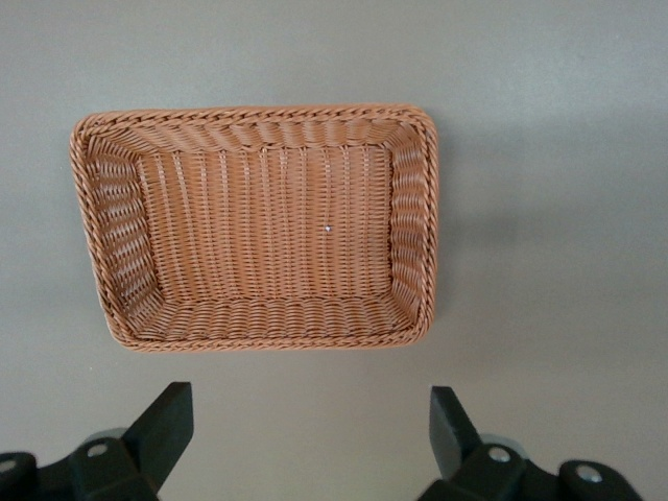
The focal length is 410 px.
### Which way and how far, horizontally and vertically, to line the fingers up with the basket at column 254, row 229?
left: 0.084 meters and up: 0.066 meters

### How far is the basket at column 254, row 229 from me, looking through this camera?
0.455 meters

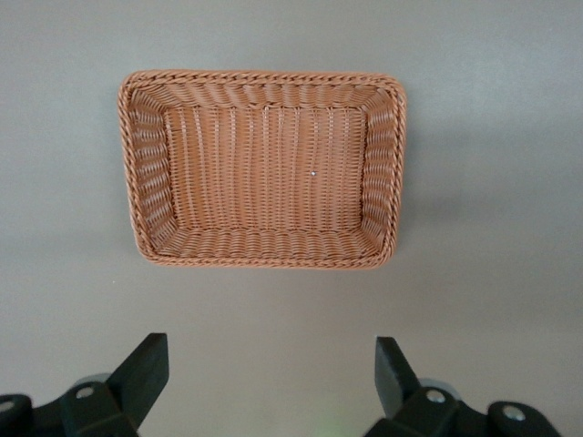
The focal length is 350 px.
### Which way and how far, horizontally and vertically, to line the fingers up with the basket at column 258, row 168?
left: 0.041 meters and up: 0.108 meters

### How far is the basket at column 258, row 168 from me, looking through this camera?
0.495 meters

